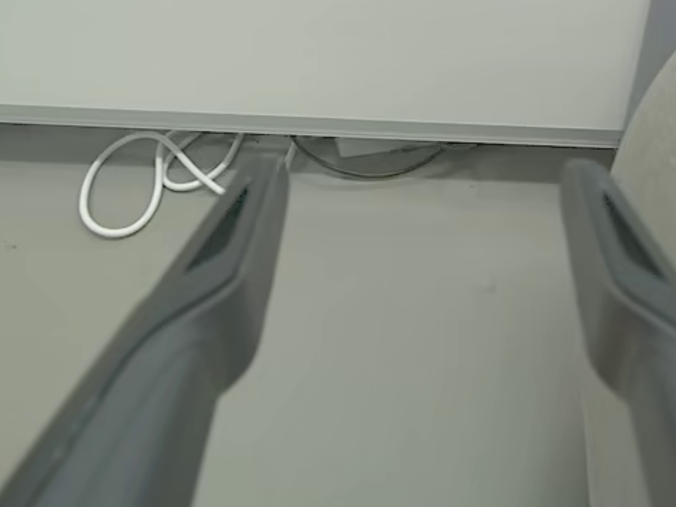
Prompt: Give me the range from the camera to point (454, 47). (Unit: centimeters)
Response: 57.7

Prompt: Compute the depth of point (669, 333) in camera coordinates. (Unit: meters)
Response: 0.075

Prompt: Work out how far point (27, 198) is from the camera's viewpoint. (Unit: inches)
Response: 27.9

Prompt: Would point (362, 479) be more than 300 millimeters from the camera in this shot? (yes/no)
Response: Yes.

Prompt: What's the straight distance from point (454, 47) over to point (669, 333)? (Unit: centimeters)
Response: 53.9

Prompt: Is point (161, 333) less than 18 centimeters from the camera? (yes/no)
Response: Yes.

